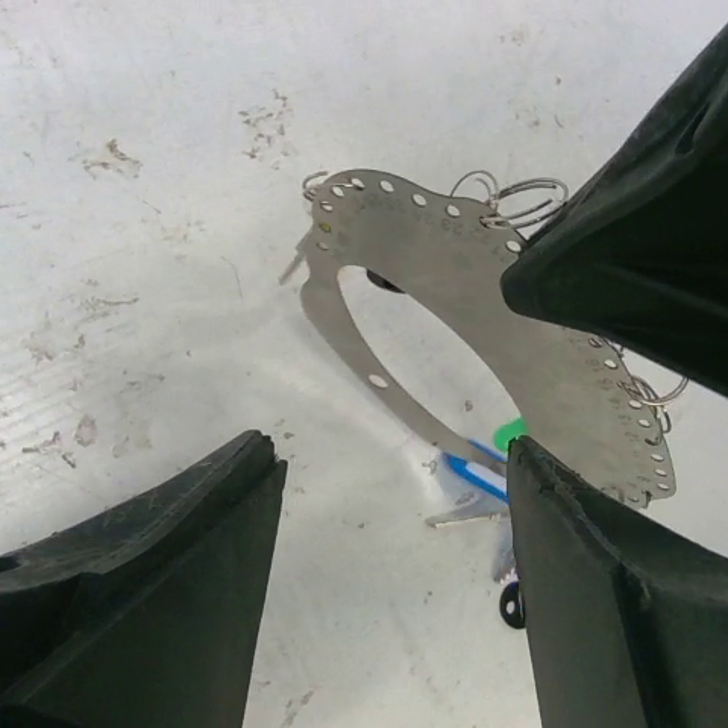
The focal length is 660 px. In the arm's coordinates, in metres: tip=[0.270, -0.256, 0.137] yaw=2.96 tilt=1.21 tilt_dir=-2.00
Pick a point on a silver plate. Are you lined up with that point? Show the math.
Silver plate: pixel (426, 246)
Going straight down, the gripper lands at: (224, 483)
Gap right in the image: about 0.019 m
Gap up in the image: about 0.060 m
Image right, in the arm's axes = (cos(yaw), sin(yaw)) = (cos(2.96), sin(2.96)) = (-0.984, 0.181)
Image up, in the arm's axes = (-sin(yaw), cos(yaw)) = (-0.181, -0.984)
Move = gap right * image right + gap up * image up = 0.019 * (-0.984, 0.181) + 0.060 * (-0.181, -0.984) = (-0.030, -0.056) m
New position = tip + move = (0.270, -0.256) + (-0.030, -0.056) = (0.240, -0.312) m
Distance to move = sqrt((-0.030)^2 + (-0.056)^2) = 0.064 m
Lined up (within 0.02 m)? 0.064 >= 0.02, so no
